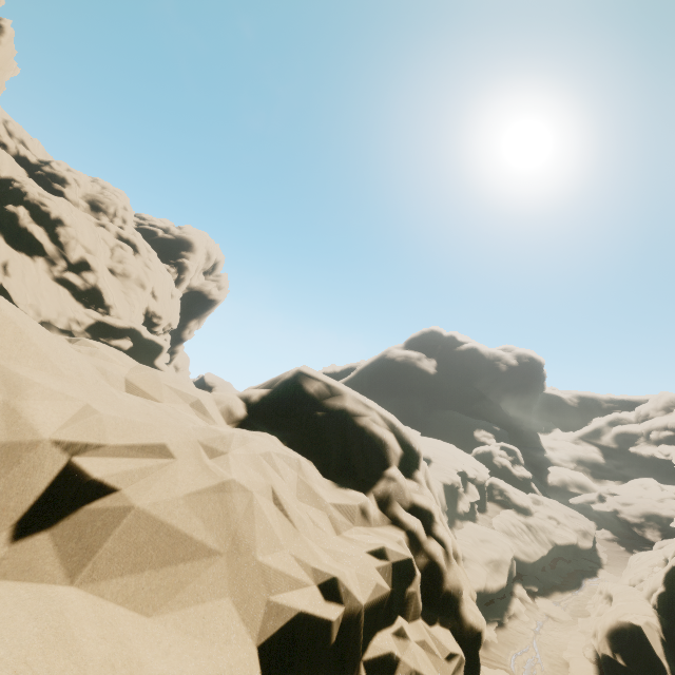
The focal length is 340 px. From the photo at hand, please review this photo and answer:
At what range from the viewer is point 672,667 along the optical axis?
18125 mm

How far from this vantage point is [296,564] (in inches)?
136

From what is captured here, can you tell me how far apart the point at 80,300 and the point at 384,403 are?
55233 millimetres

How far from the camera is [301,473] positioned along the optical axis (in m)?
5.02

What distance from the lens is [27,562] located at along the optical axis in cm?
215

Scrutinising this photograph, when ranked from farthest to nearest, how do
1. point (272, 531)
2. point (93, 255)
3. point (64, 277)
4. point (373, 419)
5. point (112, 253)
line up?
point (112, 253) > point (93, 255) > point (64, 277) > point (373, 419) > point (272, 531)

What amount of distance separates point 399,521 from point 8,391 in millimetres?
5655

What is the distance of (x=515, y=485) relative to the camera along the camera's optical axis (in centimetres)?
5028

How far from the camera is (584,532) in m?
40.7

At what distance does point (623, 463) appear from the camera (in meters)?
76.6

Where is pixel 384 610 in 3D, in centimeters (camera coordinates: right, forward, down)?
(59, 422, 341)

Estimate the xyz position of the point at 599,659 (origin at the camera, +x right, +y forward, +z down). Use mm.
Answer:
(17764, 22875, 21838)

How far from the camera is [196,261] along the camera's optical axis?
7112 cm

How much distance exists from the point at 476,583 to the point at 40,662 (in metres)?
33.5

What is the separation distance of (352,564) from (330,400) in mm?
3269

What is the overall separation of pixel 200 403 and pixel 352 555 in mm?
2953

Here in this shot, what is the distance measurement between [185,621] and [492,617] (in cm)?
3363

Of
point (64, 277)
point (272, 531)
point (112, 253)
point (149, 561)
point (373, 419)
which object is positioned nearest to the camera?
point (149, 561)

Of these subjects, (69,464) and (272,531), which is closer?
(69,464)

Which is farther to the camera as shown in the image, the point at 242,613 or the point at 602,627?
the point at 602,627

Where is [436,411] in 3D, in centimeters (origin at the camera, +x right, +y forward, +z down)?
(2040, 6981, 1538)

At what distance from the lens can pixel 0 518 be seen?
2.18m
